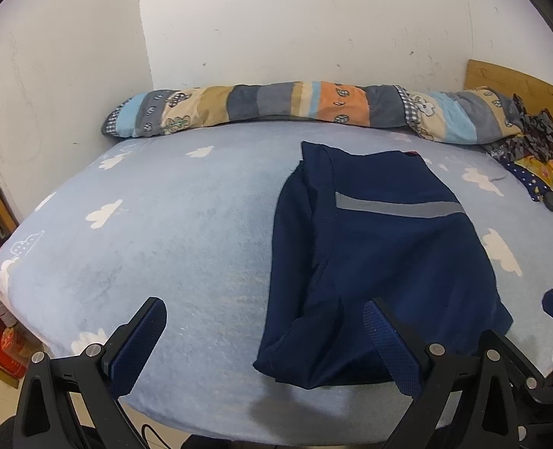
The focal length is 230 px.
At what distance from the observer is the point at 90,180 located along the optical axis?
0.56m

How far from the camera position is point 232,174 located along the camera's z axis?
1.509ft

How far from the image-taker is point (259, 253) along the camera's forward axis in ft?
0.93

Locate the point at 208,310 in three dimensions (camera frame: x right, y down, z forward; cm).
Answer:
(-7.0, 9.0, 22.3)

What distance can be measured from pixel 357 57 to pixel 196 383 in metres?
1.43

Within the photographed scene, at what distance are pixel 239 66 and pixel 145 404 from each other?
1.42m

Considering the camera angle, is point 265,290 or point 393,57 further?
point 393,57

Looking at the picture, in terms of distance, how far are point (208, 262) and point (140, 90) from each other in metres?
1.34

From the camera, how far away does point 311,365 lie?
0.458 feet

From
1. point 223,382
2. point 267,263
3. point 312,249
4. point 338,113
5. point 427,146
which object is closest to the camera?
point 223,382

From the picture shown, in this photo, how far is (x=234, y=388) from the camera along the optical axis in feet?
0.52

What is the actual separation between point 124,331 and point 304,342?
0.392 ft

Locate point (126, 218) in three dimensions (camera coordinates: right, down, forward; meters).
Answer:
(-0.277, -0.012, 0.367)

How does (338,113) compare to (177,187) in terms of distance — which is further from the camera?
(338,113)

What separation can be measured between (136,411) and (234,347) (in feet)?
0.40

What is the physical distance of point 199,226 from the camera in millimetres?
333

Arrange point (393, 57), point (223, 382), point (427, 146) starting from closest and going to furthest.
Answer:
1. point (223, 382)
2. point (427, 146)
3. point (393, 57)

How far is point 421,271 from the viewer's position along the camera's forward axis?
0.636 ft

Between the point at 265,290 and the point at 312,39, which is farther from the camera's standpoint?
the point at 312,39

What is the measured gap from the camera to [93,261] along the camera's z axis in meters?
0.28

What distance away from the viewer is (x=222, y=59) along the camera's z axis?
1.05 metres

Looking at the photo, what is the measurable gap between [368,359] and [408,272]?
9.7 cm

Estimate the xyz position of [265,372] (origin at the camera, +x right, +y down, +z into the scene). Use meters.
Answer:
(-0.007, 0.102, 0.138)
